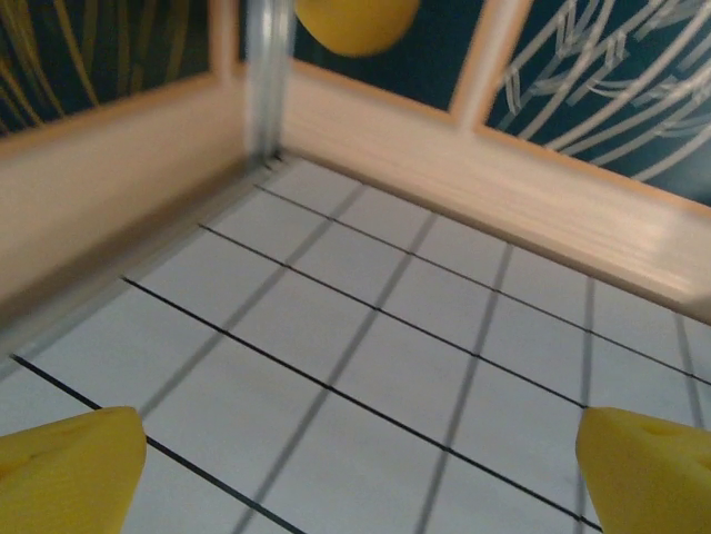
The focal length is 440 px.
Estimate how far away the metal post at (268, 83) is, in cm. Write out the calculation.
Actual size ≈ 5.1 cm
Endpoints: (247, 83), (286, 83)
Apparent size = 286 − 247 = 39 px
Distance = focal length × actual size ÷ apparent size = 440 × 5.1 ÷ 39 = 57.5 cm
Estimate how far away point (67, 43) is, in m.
0.335
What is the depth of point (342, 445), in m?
0.310
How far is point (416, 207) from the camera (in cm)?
56.2
